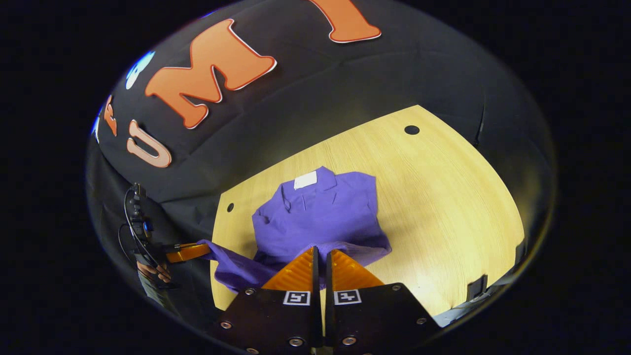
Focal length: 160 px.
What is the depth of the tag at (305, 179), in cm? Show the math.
Physical size ≈ 8.1 cm
Endpoints: (293, 184), (316, 176)
Size in pixels = sqrt((316 - 293)^2 + (184 - 176)^2) = 24 px
Depth = focal length * physical size / size in pixels = 160 * 8.1 / 24 = 54.0 cm
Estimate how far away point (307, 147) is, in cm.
63.2
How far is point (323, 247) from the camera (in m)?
0.141
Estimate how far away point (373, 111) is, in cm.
51.4
